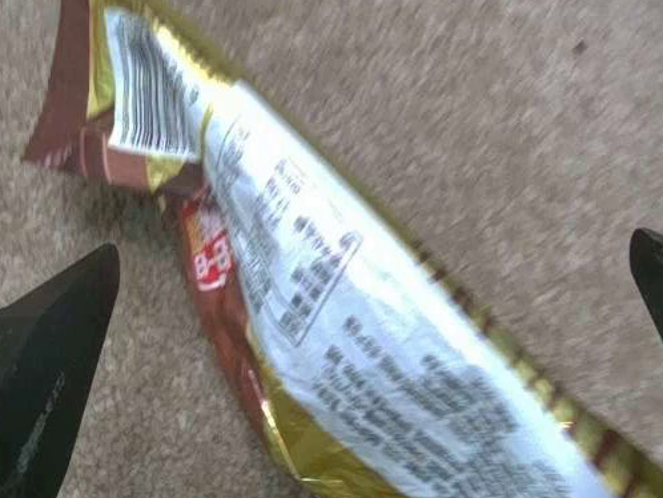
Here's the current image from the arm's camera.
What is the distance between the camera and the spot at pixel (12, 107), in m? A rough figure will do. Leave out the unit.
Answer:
0.17
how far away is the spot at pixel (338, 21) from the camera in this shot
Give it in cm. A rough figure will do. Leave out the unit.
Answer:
18
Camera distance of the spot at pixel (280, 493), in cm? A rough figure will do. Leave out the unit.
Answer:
17
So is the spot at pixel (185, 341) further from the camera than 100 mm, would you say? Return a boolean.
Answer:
true
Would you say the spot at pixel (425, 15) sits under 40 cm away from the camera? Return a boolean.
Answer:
true
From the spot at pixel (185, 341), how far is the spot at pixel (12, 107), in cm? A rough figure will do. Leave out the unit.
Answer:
7
